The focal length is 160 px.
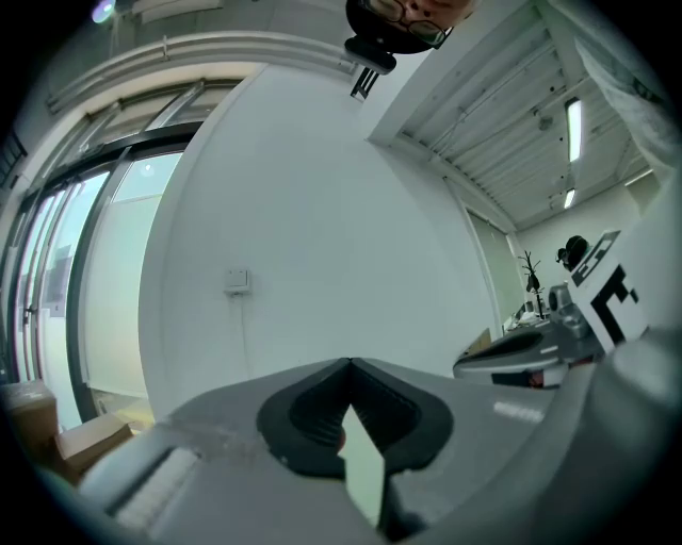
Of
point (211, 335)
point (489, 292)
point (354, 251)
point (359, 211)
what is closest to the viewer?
point (211, 335)

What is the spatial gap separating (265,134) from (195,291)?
0.917m

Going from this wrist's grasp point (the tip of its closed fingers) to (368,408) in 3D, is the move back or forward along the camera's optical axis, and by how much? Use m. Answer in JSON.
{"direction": "back", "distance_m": 0.027}

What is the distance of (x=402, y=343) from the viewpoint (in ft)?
2.204

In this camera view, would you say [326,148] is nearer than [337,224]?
No

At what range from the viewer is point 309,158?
2.514 ft

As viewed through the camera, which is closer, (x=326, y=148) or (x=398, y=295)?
(x=398, y=295)

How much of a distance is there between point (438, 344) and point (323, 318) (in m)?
0.653

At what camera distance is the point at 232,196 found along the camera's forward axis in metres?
0.548

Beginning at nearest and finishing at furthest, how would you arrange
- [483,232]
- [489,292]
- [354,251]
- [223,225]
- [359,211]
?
[223,225] → [354,251] → [359,211] → [489,292] → [483,232]

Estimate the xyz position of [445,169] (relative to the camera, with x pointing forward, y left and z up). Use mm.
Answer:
(1446, -1118, 1184)

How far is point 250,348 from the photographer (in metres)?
0.444

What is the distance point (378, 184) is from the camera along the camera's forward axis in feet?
3.049

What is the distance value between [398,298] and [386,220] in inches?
16.92

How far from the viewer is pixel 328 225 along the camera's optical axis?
2.262 feet

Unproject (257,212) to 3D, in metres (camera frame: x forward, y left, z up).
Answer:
(0.575, 0.356, 0.252)

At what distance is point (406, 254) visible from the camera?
839mm

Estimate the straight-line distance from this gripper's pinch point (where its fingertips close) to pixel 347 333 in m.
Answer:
0.506

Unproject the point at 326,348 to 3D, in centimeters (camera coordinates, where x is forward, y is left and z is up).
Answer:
(53.9, 6.9, -26.2)

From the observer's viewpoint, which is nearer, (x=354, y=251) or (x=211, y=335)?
(x=211, y=335)

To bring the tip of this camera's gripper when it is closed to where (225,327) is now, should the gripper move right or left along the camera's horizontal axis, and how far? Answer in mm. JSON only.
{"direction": "left", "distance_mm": 392}

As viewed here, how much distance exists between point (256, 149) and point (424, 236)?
110.4 centimetres

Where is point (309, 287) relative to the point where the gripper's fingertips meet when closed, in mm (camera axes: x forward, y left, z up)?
(470, 142, 6)

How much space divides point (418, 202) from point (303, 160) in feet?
2.719

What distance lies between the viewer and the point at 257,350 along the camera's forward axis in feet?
1.478

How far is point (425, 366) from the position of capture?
68.9 cm

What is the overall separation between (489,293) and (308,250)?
166.3 centimetres
